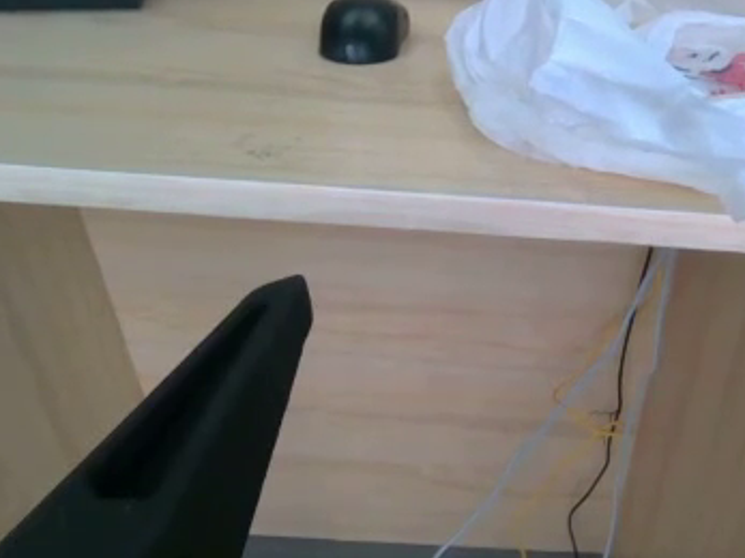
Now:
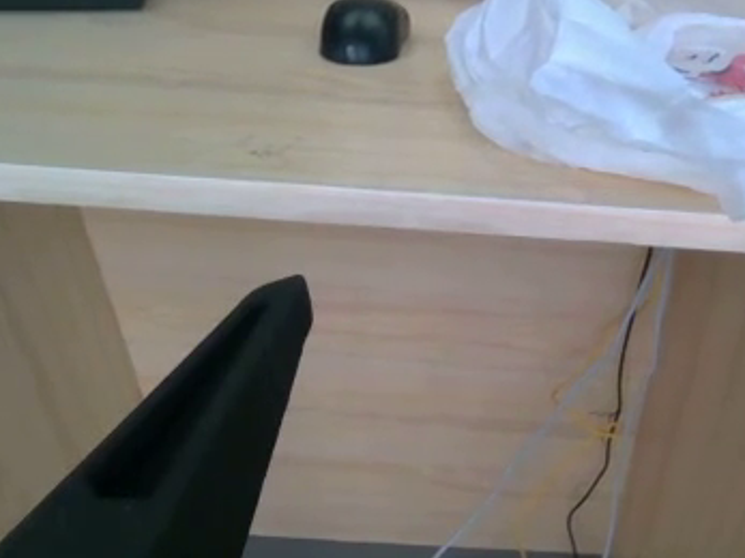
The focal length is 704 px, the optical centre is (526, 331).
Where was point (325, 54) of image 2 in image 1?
[324, 53]
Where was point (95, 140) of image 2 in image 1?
[93, 140]
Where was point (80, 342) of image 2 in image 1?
[80, 342]
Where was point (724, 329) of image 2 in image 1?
[725, 328]
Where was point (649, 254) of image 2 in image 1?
[650, 254]
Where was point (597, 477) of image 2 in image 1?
[598, 476]
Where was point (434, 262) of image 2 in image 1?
[435, 262]
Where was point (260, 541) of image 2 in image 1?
[261, 541]
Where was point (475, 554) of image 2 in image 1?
[476, 554]
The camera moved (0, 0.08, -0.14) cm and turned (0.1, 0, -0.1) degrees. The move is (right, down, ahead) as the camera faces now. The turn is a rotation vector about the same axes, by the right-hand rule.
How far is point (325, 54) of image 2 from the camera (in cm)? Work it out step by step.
Same point in image 1: (324, 53)
Lens distortion: small
Corrected for the turn = (324, 53) rotated by (-0.1, 0, 0.1) degrees = (325, 54)
Parallax in x = 325 − 325 = 0 px, too small to triangulate
Depth by eye ≈ 44.7 cm
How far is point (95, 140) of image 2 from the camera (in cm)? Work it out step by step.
Same point in image 1: (93, 140)
Lens distortion: small
Corrected for the turn = (93, 140) rotated by (-0.1, 0, 0.1) degrees = (94, 141)
Parallax in x = 94 − 95 = -1 px, too small to triangulate
Depth by eye ≈ 32.1 cm
